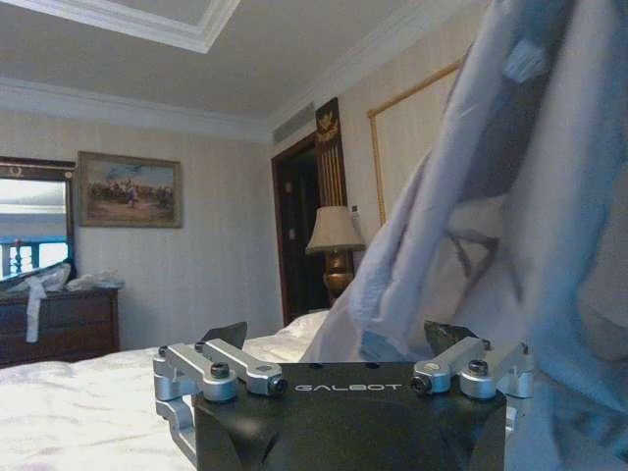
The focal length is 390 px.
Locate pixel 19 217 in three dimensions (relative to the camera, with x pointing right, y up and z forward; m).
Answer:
(-2.155, 0.171, 2.792)

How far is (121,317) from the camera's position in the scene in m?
3.112

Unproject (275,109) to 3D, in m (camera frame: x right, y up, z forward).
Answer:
(-0.394, 1.303, 3.827)

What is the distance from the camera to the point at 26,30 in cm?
237.2

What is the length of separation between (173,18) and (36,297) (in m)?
2.020

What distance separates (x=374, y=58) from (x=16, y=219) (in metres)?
2.843

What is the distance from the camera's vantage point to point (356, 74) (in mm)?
2938

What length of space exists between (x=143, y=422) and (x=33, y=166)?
9.771 ft

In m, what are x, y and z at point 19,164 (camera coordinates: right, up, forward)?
(-2.172, 0.561, 2.814)

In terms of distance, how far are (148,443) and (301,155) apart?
3385 mm

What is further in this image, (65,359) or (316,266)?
(316,266)

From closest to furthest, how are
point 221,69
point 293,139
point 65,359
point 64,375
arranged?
1. point 64,375
2. point 65,359
3. point 221,69
4. point 293,139

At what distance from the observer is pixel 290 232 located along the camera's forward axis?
392.6 centimetres

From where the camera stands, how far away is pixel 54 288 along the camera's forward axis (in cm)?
254.0

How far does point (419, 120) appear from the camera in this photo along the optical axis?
2.443 m

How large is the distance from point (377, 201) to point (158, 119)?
7.069 feet

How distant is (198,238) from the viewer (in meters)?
3.554

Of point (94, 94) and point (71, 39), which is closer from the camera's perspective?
point (71, 39)

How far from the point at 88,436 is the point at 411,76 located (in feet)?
8.308

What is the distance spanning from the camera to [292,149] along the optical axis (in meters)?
3.695

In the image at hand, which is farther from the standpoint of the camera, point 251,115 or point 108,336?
point 251,115

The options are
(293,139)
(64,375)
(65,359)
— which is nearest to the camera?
(64,375)

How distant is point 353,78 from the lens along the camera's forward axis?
2961mm
